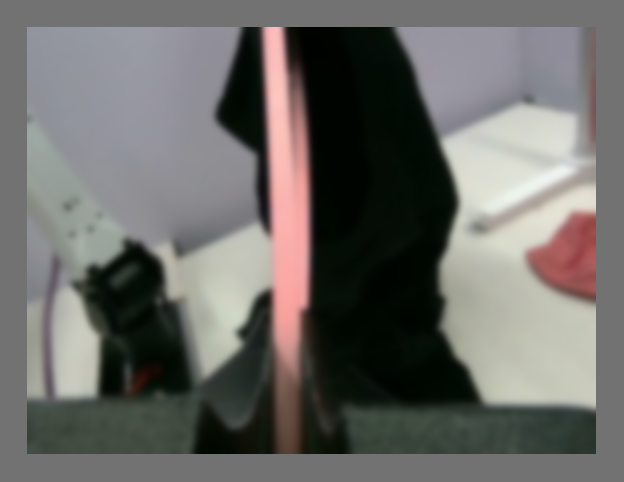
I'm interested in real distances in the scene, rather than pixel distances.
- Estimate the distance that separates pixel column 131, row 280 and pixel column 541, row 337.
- Approx. 39.4 cm
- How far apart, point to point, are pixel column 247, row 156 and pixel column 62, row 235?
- Approx. 42.3 cm
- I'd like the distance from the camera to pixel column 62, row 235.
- Approx. 41.5 cm
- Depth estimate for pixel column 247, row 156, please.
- Approx. 79.6 cm
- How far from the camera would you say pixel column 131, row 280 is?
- Approx. 45.5 cm
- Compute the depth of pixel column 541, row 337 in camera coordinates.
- Approx. 42.5 cm
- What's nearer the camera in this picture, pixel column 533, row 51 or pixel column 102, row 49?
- Pixel column 102, row 49
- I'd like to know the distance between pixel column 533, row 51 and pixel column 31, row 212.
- Approx. 87.2 cm
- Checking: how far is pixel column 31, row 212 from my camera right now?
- Approx. 41.4 cm
